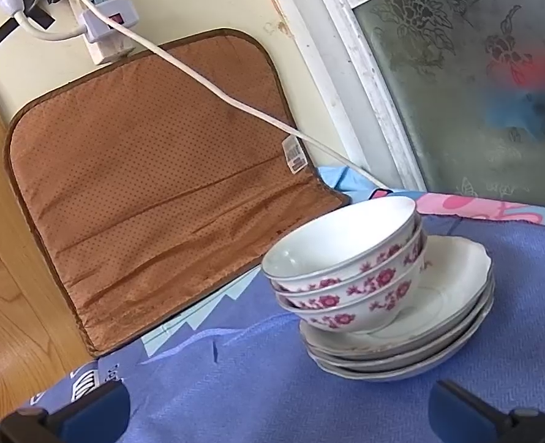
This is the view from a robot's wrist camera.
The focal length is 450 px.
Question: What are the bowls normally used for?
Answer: Holding or serving food

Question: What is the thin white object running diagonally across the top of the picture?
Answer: It is a white electrical cord.

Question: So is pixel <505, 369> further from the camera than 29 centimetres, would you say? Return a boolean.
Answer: false

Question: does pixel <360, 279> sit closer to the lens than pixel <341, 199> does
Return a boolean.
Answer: true

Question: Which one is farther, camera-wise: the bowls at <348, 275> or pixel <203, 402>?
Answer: pixel <203, 402>

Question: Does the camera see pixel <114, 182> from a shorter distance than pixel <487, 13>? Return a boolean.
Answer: false

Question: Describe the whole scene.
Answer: A stack of white bowls with pink floral patterns sits on a stack of white plates, all resting on a blue cloth. Behind them are a brown fabric panel with dark edging, a white cable and a frosted pane with a floral pattern. The dark tips of a gripper show at the bottom corners.

